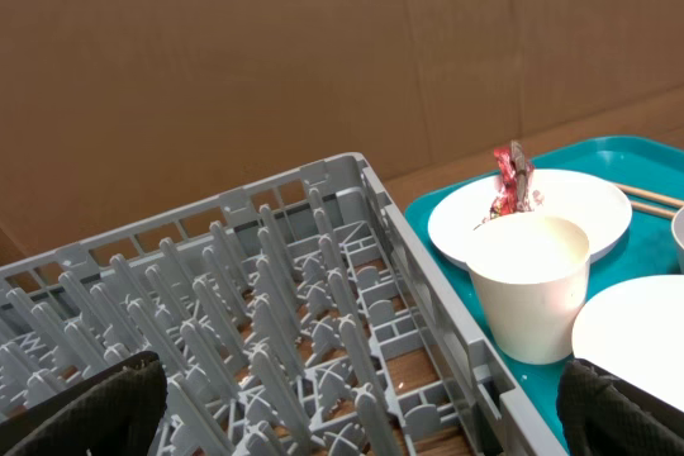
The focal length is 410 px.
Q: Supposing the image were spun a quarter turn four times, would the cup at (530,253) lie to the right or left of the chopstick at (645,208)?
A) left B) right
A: A
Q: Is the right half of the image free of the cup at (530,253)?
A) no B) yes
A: A
